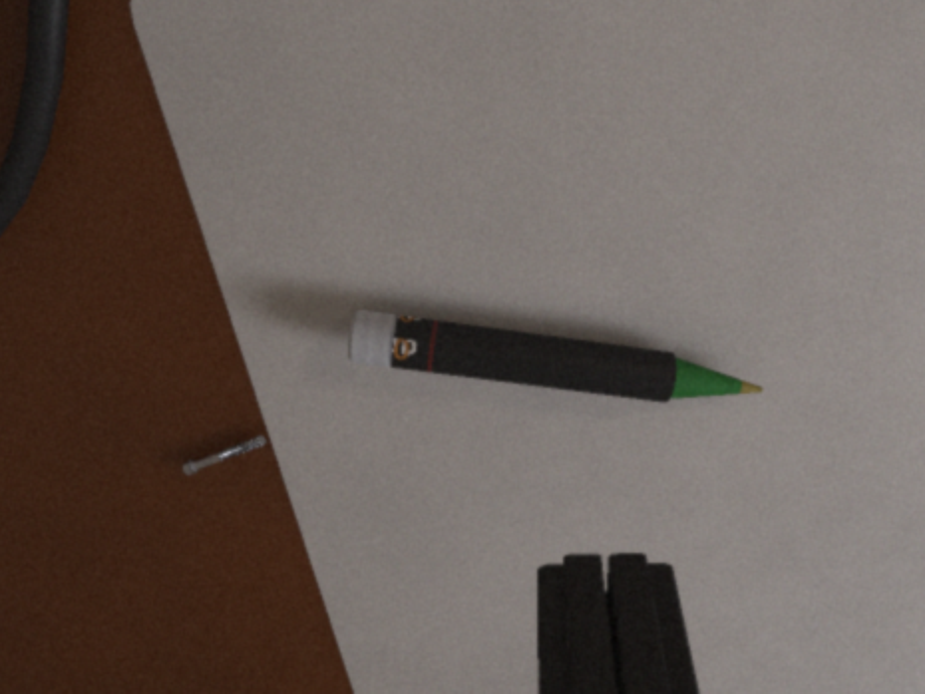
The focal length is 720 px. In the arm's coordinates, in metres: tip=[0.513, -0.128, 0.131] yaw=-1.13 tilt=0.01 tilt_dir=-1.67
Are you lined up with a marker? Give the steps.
Marker: at (532, 358)
Where the gripper would land: (570, 322)
Gap right in the picture ~ -0.010 m
Gap up in the picture ~ -0.003 m
Picture right, in the arm's axes = (cos(yaw), sin(yaw)) = (cos(-1.13), sin(-1.13)) = (0.427, -0.904)
Picture up, in the arm's axes = (-sin(yaw), cos(yaw)) = (0.904, 0.427)
Move = gap right * picture right + gap up * picture up = -0.010 * (0.427, -0.904) + (-0.003) * (0.904, 0.427) = (-0.007, 0.008) m
Target = tip + move = (0.513, -0.128) + (-0.007, 0.008) = (0.506, -0.120) m
Distance to move = sqrt((-0.007)**2 + 0.008**2) = 0.011 m
Lined up (within 0.02 m)? 0.011 < 0.02, so yes
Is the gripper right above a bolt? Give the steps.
Bolt: at (221, 456)
Where the gripper would land: (570, 322)
Gap right in the picture ~ -0.104 m
Gap up in the picture ~ -0.042 m
Picture right, in the arm's axes = (cos(yaw), sin(yaw)) = (cos(-1.13), sin(-1.13)) = (0.427, -0.904)
Picture up, in the arm's axes = (-sin(yaw), cos(yaw)) = (0.904, 0.427)
Move = gap right * picture right + gap up * picture up = -0.104 * (0.427, -0.904) + (-0.042) * (0.904, 0.427) = (-0.082, 0.076) m
Target = tip + move = (0.513, -0.128) + (-0.082, 0.076) = (0.431, -0.052) m
Distance to move = sqrt((-0.082)**2 + 0.076**2) = 0.112 m
Lined up (within 0.02 m)? 0.112 >= 0.02, so no
